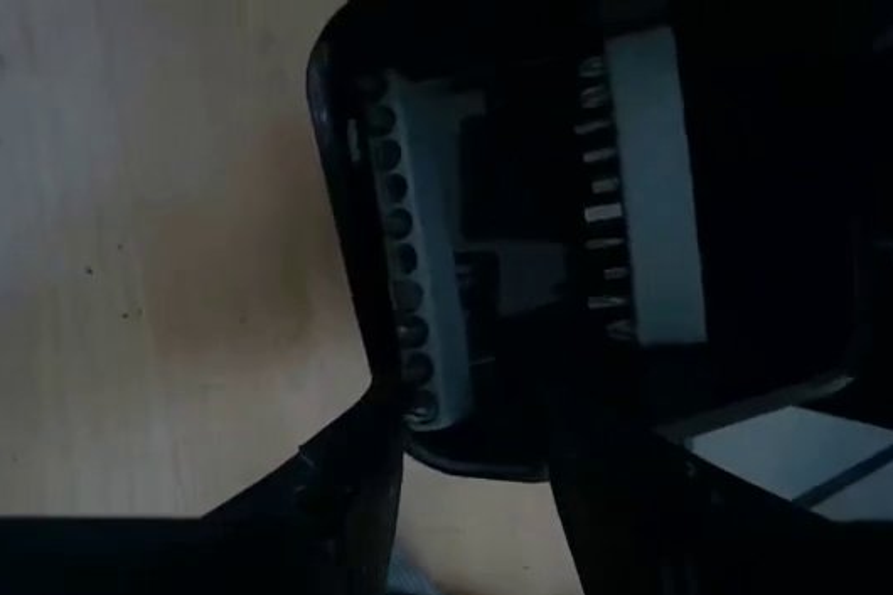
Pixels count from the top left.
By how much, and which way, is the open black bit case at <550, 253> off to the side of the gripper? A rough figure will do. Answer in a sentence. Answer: The sideways correction needed to align the end effector with the open black bit case at <550, 253> is 2 centimeters to the right.
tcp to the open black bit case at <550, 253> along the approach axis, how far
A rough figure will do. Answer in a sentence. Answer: Counting only the direction the gripper points, the open black bit case at <550, 253> is ahead of the jaw tips by 4 centimeters.
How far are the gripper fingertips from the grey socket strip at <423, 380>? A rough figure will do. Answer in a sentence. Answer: The straight-line distance between the gripper tips and the grey socket strip at <423, 380> is 1 centimeter.
